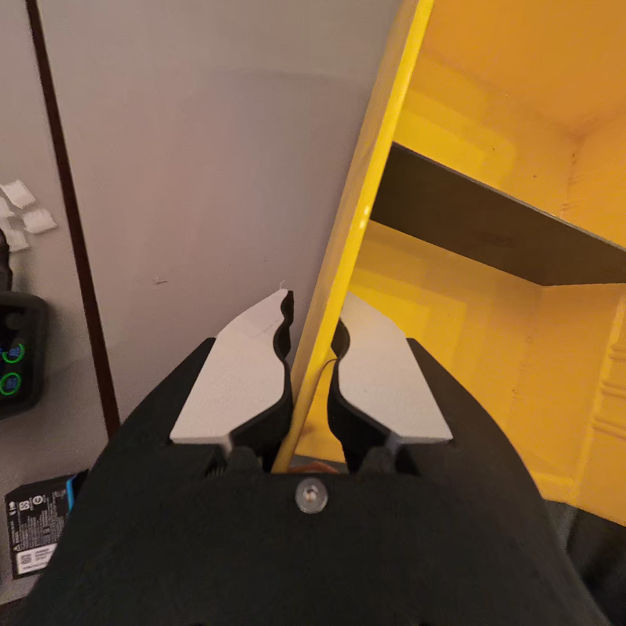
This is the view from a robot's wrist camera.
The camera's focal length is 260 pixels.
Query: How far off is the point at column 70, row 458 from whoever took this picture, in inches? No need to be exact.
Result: ~7 inches
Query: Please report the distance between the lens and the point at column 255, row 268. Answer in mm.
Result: ~195 millimetres
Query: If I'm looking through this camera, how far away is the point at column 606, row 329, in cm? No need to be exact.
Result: ~18 centimetres
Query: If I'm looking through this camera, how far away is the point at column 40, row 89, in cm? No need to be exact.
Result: ~19 centimetres
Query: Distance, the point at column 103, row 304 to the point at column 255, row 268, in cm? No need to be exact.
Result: ~10 centimetres
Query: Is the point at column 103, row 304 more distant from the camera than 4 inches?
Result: yep
